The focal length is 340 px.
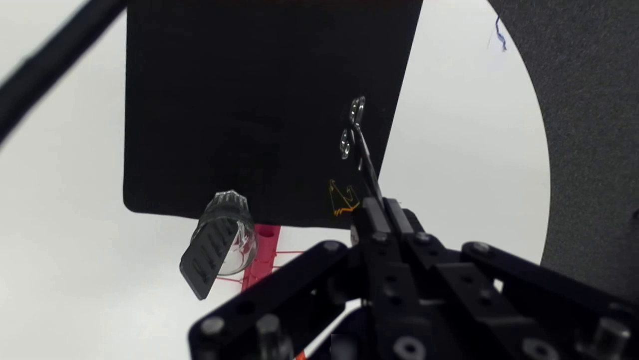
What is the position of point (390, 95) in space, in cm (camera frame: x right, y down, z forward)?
(11.2, -12.4, 50.6)

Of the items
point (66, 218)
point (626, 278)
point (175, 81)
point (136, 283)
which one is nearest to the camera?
point (175, 81)

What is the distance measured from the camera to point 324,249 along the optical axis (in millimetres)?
119

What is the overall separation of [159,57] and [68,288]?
1.202 feet

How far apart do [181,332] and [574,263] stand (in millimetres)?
1935

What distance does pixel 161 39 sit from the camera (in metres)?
0.426

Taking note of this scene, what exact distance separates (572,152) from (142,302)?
1741mm

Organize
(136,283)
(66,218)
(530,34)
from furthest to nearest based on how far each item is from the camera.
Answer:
(530,34)
(136,283)
(66,218)

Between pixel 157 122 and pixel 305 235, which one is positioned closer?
pixel 157 122

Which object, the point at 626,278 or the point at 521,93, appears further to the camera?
the point at 626,278

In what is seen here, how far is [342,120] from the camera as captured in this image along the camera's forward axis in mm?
505

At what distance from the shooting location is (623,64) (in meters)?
1.414

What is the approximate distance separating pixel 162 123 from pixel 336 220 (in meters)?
0.295

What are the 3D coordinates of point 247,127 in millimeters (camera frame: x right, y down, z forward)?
(-94, -73, 481)

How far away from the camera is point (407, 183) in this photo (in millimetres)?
562

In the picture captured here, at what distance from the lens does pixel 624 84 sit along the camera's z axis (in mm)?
1447

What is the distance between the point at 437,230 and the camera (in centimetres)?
60.4

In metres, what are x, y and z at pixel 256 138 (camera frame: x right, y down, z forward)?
(-0.083, -0.058, 0.488)

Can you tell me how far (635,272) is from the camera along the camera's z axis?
1.834m

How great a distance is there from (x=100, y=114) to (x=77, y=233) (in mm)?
176

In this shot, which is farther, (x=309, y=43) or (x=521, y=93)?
(x=521, y=93)

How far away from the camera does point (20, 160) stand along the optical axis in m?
0.442

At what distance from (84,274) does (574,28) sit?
1737 mm
